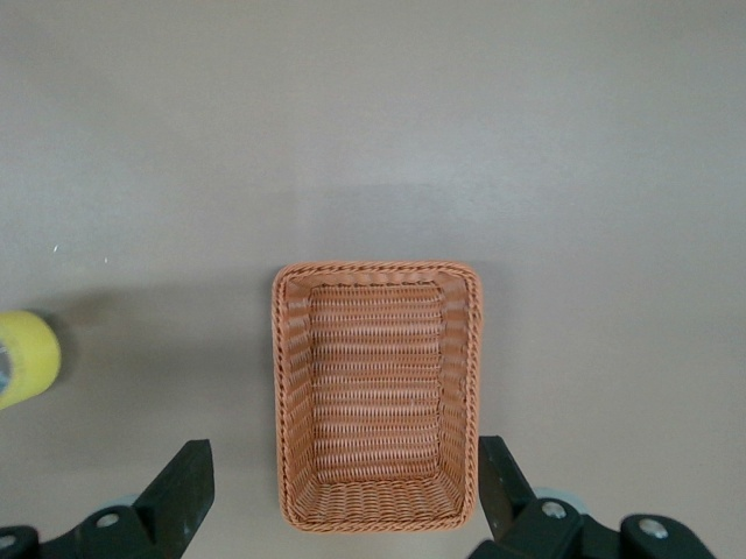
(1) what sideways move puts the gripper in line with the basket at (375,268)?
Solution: Right by 1.4 cm.
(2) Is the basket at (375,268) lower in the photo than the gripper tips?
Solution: No.
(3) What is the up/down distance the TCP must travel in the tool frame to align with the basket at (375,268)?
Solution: Up by 3.2 cm.
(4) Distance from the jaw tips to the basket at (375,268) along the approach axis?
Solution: 36.8 cm.
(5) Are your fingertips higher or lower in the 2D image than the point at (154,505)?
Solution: Higher.
